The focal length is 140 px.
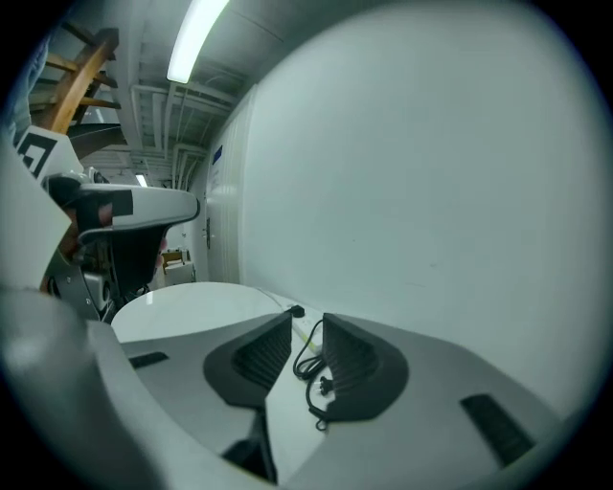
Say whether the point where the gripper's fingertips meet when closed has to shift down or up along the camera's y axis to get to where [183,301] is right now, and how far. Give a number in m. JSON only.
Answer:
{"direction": "down", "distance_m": 0.139}

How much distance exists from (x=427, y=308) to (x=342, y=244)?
241mm

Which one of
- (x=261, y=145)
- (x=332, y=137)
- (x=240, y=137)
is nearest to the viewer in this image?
(x=332, y=137)

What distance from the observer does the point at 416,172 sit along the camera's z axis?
0.228m

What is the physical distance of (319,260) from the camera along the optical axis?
410 mm

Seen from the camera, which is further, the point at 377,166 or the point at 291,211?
the point at 291,211

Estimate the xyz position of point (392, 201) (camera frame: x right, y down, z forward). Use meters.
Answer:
(0.171, -0.088, 0.268)

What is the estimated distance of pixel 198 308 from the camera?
36.6 centimetres

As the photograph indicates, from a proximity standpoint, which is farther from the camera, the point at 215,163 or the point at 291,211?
the point at 215,163

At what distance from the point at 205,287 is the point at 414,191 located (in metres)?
0.740

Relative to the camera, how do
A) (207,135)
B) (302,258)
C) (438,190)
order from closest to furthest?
(438,190), (302,258), (207,135)

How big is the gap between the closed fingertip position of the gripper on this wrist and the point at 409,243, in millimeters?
261

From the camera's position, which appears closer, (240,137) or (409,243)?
(409,243)

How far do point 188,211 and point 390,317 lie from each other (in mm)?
401

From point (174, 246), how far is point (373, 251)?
4177 mm

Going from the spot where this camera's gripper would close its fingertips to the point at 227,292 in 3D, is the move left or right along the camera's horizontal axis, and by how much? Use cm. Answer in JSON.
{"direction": "left", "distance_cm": 30.9}

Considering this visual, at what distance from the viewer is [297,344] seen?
11.11 inches

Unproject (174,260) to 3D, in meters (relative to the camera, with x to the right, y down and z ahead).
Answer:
(-2.671, 0.334, 2.283)

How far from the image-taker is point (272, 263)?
0.554 m

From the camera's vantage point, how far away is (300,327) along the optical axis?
318 mm

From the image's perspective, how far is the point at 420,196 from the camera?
0.754 ft

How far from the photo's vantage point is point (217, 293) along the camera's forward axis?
48.8 cm

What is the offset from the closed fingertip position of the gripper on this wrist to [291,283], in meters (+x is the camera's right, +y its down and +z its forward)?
(-0.053, 0.086, 0.390)

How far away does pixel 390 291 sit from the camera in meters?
0.288

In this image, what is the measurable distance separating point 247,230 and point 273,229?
0.671 feet

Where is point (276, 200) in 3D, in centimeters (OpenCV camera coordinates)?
(-11.7, -15.9, 50.8)

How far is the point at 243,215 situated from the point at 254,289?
14.17 inches
